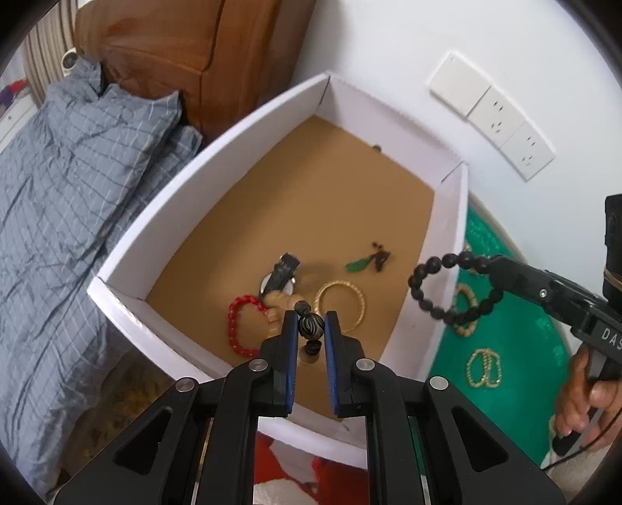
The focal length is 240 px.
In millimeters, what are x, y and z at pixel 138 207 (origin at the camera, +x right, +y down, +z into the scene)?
(-447, -130, 505)

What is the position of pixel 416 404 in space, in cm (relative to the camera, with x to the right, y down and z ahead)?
(3.5, 4.8, 6.2)

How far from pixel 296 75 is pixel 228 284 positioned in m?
0.467

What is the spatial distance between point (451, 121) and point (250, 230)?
1.305 feet

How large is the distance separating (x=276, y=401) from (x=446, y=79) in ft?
1.532

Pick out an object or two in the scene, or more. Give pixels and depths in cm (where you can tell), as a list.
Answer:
- green cloth [517,349]
- green pendant [359,265]: 31.9 cm
- white box [186,202]: 23.0 cm
- watch [281,274]: 23.0 cm
- gold bangle [342,303]
- black bead bracelet [446,287]

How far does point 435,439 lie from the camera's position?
0.047 m

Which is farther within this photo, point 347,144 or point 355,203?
point 347,144

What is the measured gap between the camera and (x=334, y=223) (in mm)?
340

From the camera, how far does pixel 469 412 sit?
0.157ft

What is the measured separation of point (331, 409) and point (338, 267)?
18.4cm

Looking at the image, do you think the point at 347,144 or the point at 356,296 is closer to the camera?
the point at 356,296

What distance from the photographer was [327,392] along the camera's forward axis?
0.257 meters

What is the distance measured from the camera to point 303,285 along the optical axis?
0.297 meters

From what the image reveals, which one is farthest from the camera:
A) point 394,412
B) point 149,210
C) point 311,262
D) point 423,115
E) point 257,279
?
point 423,115

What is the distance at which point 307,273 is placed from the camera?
304mm

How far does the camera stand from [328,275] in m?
0.310

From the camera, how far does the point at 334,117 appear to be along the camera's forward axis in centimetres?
41.1
